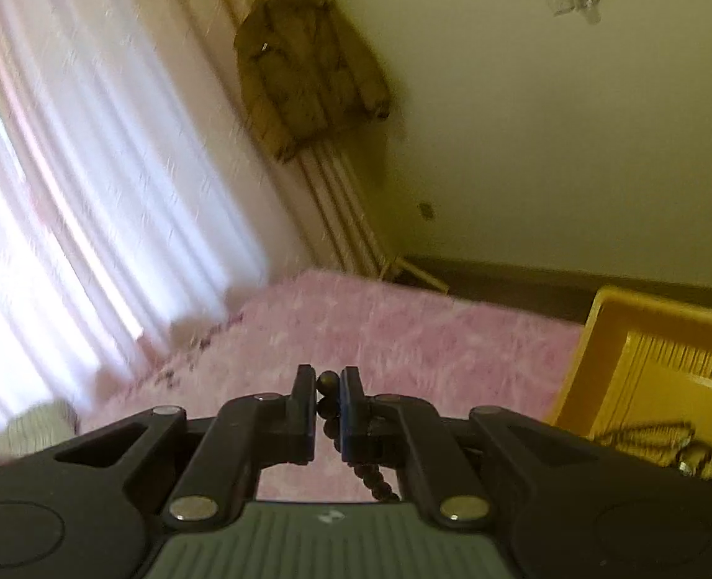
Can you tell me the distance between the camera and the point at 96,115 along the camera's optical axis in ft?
5.033

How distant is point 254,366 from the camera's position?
107.0 centimetres

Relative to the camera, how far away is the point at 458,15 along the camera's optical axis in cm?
138.6

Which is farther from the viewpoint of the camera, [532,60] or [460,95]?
[460,95]

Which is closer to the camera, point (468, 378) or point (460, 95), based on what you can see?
point (468, 378)

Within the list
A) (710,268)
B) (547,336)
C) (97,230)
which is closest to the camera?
(547,336)

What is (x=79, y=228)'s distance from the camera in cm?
154.7

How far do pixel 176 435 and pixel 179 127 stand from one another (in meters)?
1.914

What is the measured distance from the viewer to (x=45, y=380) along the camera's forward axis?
61.39 inches

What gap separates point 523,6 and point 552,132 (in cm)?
44.0

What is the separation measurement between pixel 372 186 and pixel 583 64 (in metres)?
1.291

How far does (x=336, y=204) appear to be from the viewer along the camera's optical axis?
214.7 cm

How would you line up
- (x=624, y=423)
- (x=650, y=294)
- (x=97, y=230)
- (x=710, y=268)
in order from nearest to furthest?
(x=624, y=423)
(x=710, y=268)
(x=650, y=294)
(x=97, y=230)

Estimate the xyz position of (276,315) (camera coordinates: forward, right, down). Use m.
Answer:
(1.250, -0.216, 0.072)

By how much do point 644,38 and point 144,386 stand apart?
1.724m

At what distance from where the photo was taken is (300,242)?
2.110 meters

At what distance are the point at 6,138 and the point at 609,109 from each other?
2.139 meters

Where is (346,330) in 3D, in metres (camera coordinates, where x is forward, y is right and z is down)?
(1.025, -0.020, 0.090)

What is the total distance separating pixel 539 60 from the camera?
4.177 ft

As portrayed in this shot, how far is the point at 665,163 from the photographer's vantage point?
3.752ft

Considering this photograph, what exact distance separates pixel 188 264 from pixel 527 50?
60.01 inches

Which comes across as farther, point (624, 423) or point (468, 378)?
point (468, 378)

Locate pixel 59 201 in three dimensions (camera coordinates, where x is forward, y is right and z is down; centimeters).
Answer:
(149.0, -113.6, -32.5)
